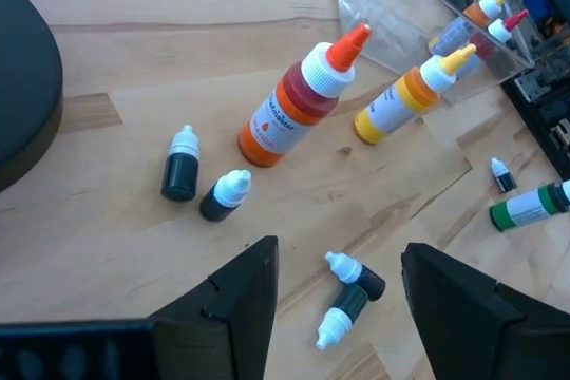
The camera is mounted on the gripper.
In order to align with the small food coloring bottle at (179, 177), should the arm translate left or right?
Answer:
Left.
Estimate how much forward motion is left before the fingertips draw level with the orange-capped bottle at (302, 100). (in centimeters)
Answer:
About 10.2 centimeters.
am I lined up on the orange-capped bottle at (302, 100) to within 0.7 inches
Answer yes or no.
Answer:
No.
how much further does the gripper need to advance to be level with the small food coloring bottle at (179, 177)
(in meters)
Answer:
About 0.089 meters.
